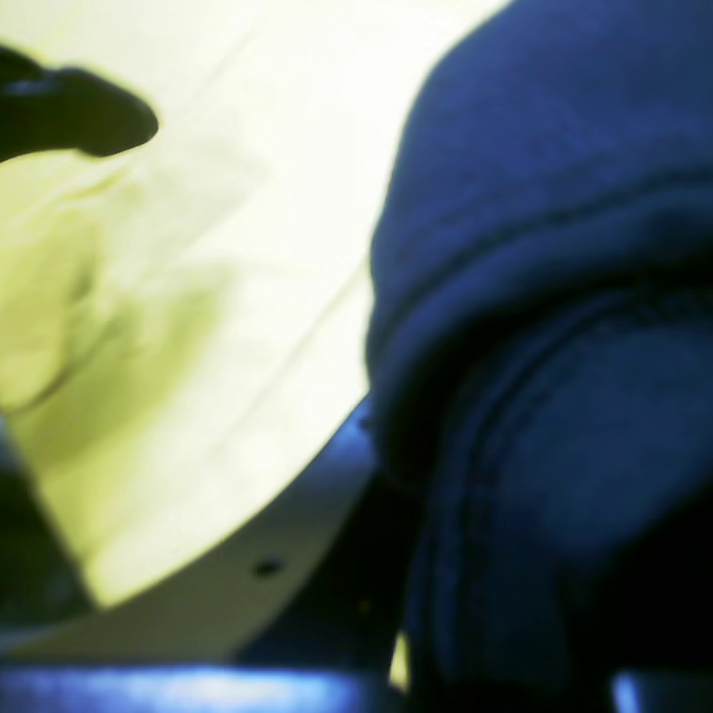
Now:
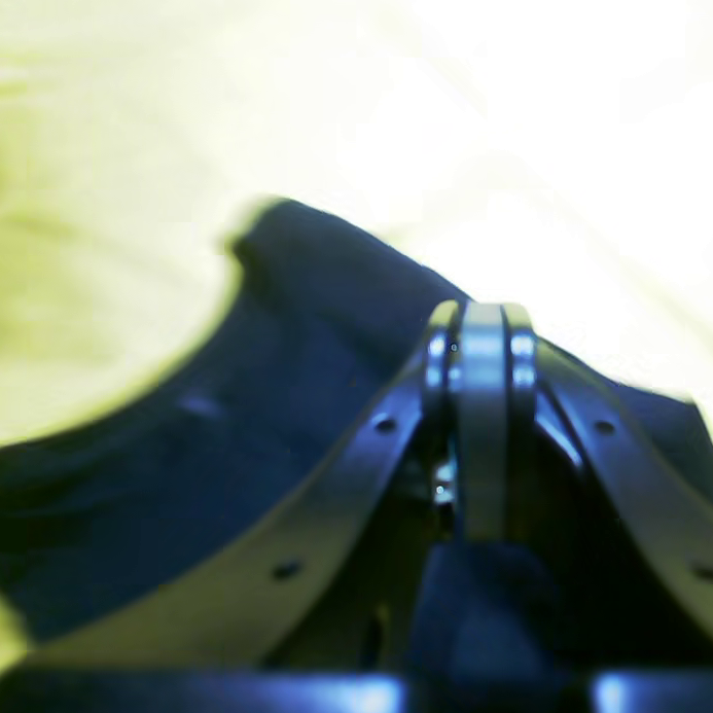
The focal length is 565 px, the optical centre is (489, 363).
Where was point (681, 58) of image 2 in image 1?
out of view
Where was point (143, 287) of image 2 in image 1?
[269, 278]
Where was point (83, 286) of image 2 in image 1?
[223, 294]
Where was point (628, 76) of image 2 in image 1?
out of view
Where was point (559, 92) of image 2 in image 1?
out of view
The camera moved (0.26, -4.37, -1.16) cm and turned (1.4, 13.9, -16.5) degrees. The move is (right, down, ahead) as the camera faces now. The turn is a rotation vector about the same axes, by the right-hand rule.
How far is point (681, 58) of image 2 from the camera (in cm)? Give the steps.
Same point in image 1: out of view, so can't triangulate
Depth by eye ≈ 35.7 cm
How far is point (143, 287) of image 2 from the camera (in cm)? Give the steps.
Same point in image 1: (269, 278)
Lens distortion: small
With the camera's turn undone = (269, 278) rotated by (-1.4, -13.9, 16.5) degrees = (133, 194)
Shift in y = 194 − 287 = -93 px
Pixels from centre = 194 − 363 = -169 px
Depth = (focal length × move down − pixels from centre × move ahead) ÷ shift = (565 × (-4.37) − (-169) × (-1.16)) ÷ (-93) = (-2469.05 − 196.04) ÷ (-93) = -2665.09 ÷ (-93) = 28.7 cm
